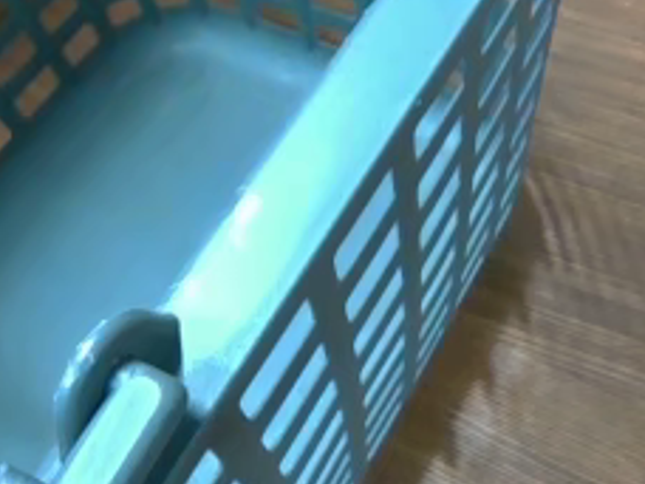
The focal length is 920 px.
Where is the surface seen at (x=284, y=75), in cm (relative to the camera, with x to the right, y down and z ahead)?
(-1.8, -8.5, 47.7)

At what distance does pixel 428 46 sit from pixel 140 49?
13.93 inches

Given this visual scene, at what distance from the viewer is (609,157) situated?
454mm

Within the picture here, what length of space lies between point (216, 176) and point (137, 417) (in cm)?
33.9

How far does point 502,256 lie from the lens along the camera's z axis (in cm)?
43.5

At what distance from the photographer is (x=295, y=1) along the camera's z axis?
0.451 meters

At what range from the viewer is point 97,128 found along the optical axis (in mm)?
474

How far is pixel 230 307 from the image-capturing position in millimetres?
139

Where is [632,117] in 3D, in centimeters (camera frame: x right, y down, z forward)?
(16.2, -6.5, 46.5)

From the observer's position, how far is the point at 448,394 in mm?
405

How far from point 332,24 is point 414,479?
8.64 inches

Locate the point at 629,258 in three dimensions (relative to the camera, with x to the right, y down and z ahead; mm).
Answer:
(146, 8, 423)

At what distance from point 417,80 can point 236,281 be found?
0.162 feet

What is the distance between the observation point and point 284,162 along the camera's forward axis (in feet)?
0.502

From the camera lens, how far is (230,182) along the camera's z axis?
1.479 feet

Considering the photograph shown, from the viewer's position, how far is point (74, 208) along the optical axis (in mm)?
453

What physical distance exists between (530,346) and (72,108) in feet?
0.840
